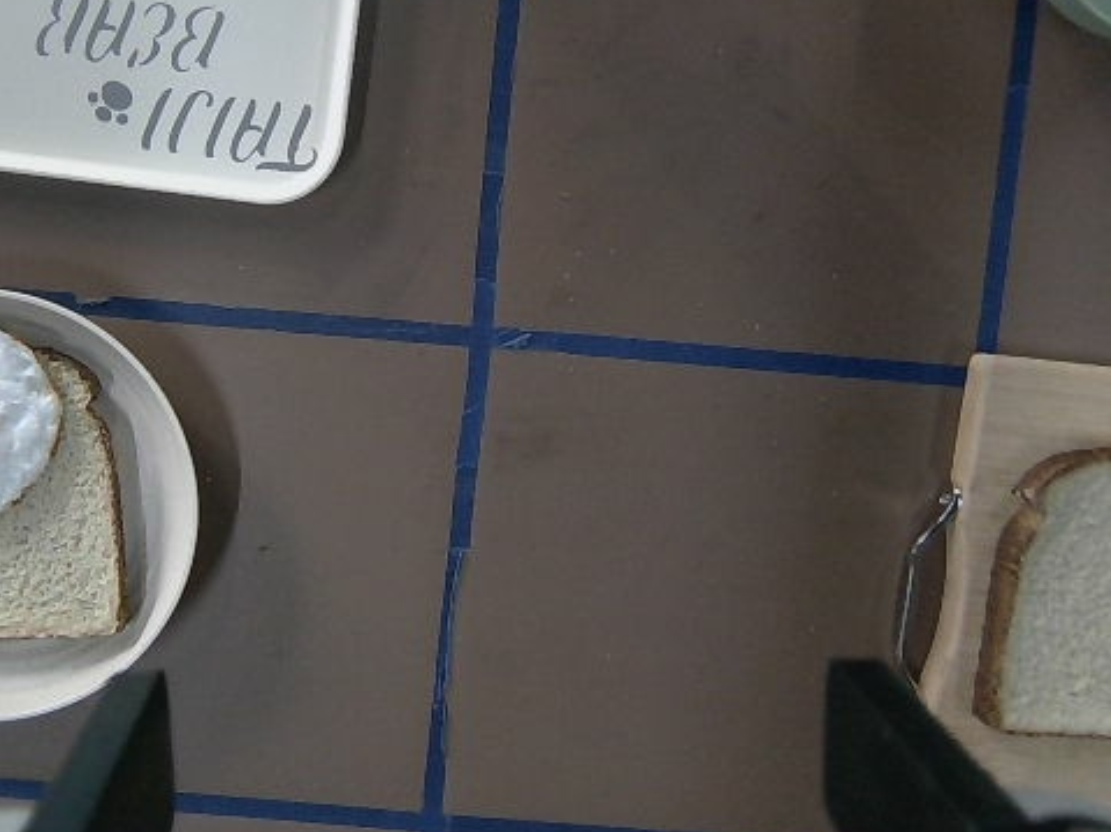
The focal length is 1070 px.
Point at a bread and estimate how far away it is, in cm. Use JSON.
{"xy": [1063, 659], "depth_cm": 48.8}
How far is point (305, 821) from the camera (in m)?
0.52
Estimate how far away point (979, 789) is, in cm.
11.2
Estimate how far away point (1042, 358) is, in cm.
50.4
